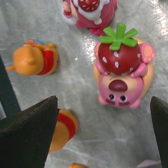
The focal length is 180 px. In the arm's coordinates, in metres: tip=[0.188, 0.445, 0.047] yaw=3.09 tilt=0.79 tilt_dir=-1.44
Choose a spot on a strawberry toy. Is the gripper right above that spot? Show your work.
Strawberry toy: pixel (123, 72)
Spot straight below the gripper: (103, 101)
Offset right in the image: about 0.018 m
Offset up in the image: about 0.025 m
Image right, in the arm's axes = (cos(yaw), sin(yaw)) = (cos(3.09), sin(3.09)) = (-0.999, 0.052)
Image up, in the arm's axes = (-sin(yaw), cos(yaw)) = (-0.052, -0.999)
Move = offset right * image right + offset up * image up = 0.018 * (-0.999, 0.052) + 0.025 * (-0.052, -0.999) = (-0.019, -0.024) m
Goal = tip + move = (0.188, 0.445) + (-0.019, -0.024) = (0.169, 0.421) m
Distance to move = sqrt((-0.019)^2 + (-0.024)^2) = 0.031 m
Lined up (within 0.02 m)? 0.031 >= 0.02, so no
